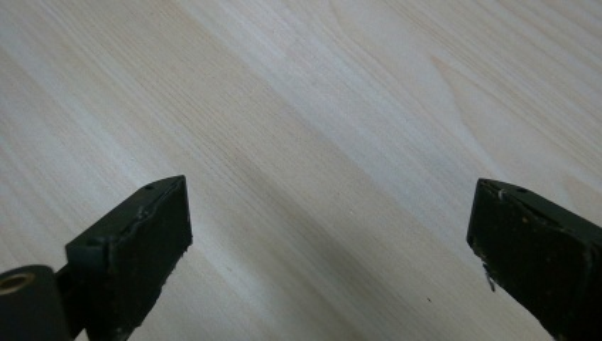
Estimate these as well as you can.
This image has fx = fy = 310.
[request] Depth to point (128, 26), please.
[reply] Somewhere near 0.160 m.
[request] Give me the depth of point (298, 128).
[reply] About 0.151 m.
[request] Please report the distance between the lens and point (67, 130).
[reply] It's about 0.150 m away.
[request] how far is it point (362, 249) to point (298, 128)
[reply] Roughly 0.064 m.
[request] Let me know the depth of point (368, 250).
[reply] Approximately 0.141 m.
